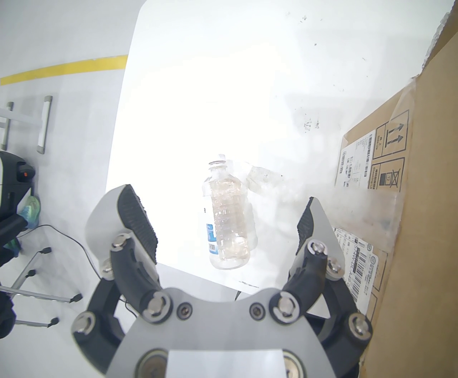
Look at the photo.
| the bottle seen at x=223, y=190 long side | 19.7 cm. |
| the bottle seen at x=223, y=190 width across | 6.5 cm. |
| the bottle seen at x=223, y=190 observed depth | 27.9 cm. |
